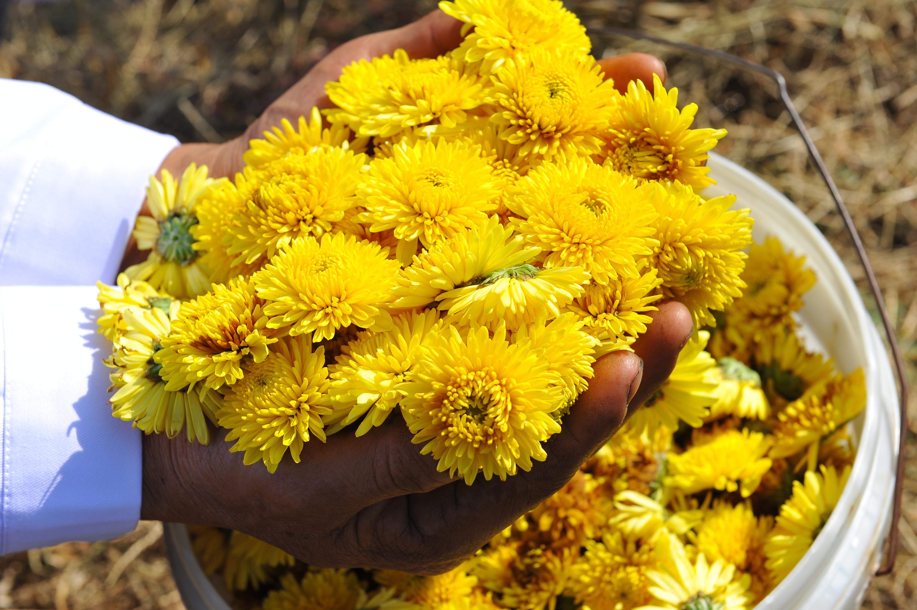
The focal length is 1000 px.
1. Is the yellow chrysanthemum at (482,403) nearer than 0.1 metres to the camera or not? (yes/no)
no
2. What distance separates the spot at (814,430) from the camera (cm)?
about 41.6 centimetres
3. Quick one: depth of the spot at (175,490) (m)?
about 0.368 metres
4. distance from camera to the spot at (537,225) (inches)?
about 12.1 inches
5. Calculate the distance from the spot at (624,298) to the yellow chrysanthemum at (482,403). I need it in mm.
about 60 millimetres
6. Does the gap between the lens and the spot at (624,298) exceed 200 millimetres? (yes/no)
yes
